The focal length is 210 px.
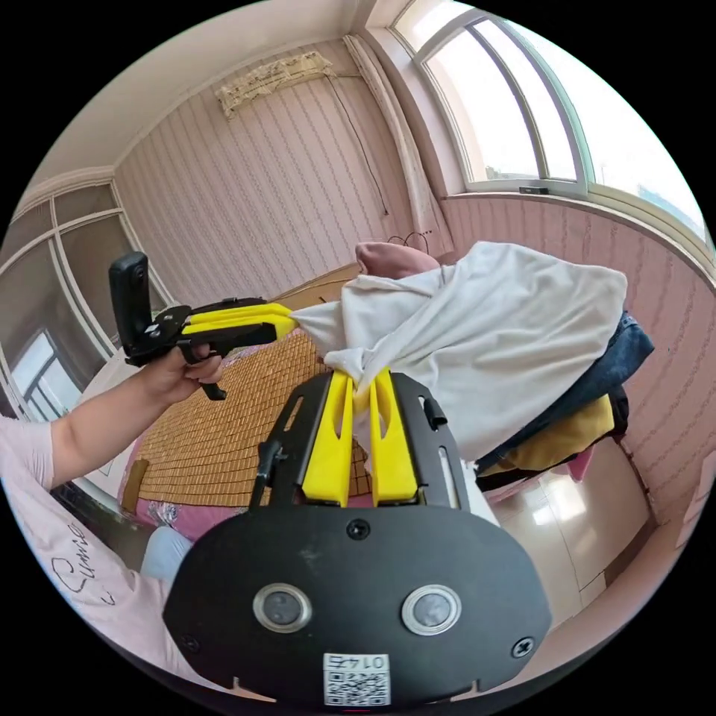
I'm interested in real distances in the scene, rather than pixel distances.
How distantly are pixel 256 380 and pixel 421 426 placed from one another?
3.017ft

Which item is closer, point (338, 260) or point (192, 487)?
point (192, 487)

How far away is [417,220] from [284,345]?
58.24 inches

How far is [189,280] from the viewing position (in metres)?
1.594

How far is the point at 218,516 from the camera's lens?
43.4cm

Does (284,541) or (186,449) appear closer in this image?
(284,541)

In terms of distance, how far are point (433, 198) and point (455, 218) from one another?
0.868 ft

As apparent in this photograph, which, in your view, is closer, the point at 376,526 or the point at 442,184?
the point at 376,526

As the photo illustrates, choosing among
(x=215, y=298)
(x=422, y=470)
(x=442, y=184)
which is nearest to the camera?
(x=422, y=470)

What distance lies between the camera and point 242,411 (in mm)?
733

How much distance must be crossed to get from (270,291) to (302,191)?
969mm

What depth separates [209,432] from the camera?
0.710 meters

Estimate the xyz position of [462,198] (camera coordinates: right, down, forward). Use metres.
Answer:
(0.726, -1.170, 1.095)

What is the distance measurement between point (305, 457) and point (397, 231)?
6.834 ft

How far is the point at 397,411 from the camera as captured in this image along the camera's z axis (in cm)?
8.5

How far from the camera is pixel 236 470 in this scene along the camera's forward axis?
534 mm

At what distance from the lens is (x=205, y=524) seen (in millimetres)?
420

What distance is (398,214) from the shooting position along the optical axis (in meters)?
1.589

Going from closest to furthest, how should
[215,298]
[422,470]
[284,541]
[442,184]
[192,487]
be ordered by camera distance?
1. [284,541]
2. [422,470]
3. [192,487]
4. [442,184]
5. [215,298]

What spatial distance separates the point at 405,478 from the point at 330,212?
6.579ft

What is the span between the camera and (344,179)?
4.435 ft

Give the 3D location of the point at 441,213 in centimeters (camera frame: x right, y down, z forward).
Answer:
(69.5, -128.1, 142.7)

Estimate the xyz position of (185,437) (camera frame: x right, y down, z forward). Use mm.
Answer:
(-825, 343, 744)
